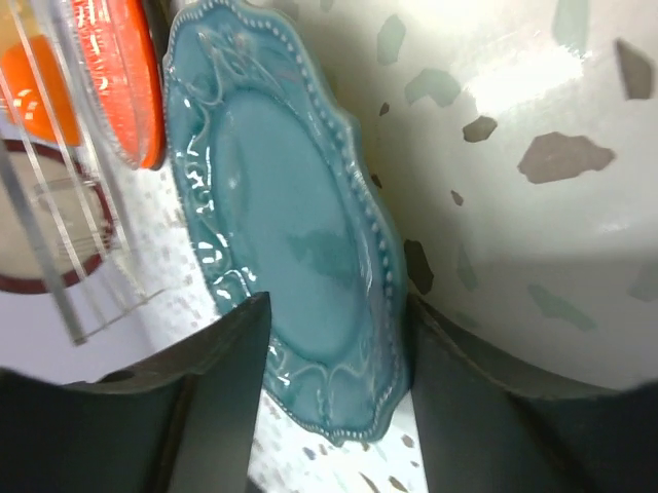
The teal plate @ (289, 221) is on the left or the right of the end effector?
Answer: left
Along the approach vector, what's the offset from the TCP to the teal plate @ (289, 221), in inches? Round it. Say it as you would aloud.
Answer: two inches
